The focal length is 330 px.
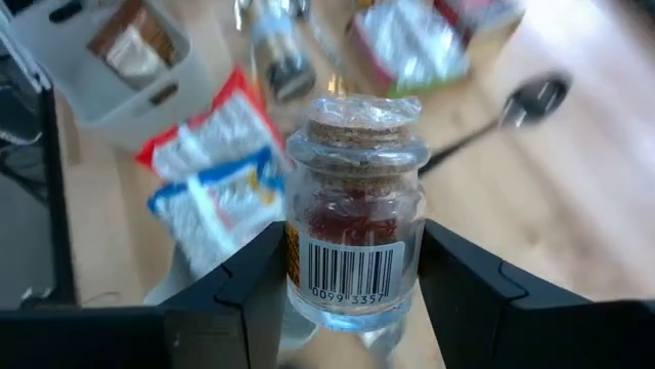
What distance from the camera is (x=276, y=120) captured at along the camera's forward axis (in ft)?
1.288

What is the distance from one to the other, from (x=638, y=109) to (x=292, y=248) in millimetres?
462

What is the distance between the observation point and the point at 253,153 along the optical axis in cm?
27.5

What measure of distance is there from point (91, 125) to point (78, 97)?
0.388ft

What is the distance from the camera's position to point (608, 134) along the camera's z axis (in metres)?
0.359

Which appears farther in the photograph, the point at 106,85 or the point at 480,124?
the point at 106,85

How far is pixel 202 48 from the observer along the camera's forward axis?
0.439 metres

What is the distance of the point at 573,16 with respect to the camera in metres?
0.416

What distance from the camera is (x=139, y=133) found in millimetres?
356

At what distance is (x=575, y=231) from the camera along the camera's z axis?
327 millimetres

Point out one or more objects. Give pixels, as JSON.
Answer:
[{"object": "small glass spice jar", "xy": [353, 205]}]

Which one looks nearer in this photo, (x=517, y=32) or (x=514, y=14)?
(x=514, y=14)

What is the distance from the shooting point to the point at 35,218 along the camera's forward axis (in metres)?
1.243

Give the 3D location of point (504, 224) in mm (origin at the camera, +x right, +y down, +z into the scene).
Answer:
(179, 42, 333)

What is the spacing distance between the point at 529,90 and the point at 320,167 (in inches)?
14.53

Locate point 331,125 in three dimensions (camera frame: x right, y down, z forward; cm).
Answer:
(0.1, -1.4, 8.2)

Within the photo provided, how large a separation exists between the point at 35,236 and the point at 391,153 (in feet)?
5.193

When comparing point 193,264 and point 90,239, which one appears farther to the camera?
point 90,239
